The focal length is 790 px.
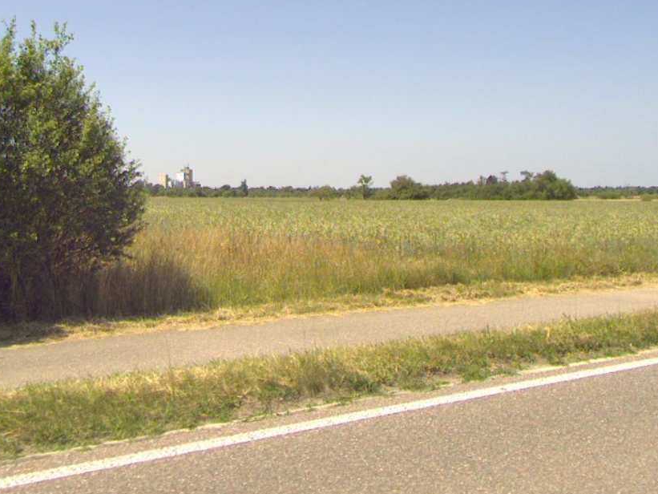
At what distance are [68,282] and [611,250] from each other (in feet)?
47.9

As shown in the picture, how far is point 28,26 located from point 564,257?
43.0 ft

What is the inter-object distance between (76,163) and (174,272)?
2747 mm

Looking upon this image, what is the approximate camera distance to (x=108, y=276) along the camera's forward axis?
478 inches

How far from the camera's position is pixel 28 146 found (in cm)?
1061

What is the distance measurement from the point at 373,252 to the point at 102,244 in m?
6.84

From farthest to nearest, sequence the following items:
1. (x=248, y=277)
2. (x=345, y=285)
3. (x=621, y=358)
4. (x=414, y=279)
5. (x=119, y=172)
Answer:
(x=414, y=279) → (x=345, y=285) → (x=248, y=277) → (x=119, y=172) → (x=621, y=358)

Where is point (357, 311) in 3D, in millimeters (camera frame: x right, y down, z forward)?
(365, 941, 12607)

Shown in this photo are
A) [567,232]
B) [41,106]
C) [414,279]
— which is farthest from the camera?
[567,232]

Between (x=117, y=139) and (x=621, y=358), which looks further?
(x=117, y=139)

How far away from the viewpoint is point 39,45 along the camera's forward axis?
12.0 m

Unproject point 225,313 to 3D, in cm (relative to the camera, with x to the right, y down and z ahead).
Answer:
(-158, 96, 1192)

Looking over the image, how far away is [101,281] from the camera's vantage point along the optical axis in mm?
11870

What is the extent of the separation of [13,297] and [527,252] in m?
12.0

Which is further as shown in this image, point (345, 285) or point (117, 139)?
point (345, 285)

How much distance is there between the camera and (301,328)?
11008mm

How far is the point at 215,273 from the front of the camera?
1343 cm

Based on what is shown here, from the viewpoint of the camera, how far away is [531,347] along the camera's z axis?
297 inches

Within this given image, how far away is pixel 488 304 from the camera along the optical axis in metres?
13.9

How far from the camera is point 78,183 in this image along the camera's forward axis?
1151 centimetres

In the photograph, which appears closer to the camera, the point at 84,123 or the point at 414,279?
the point at 84,123

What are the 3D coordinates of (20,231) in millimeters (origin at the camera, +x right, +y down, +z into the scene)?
(-4390, -183, 10723)

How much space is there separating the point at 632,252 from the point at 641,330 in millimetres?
14025
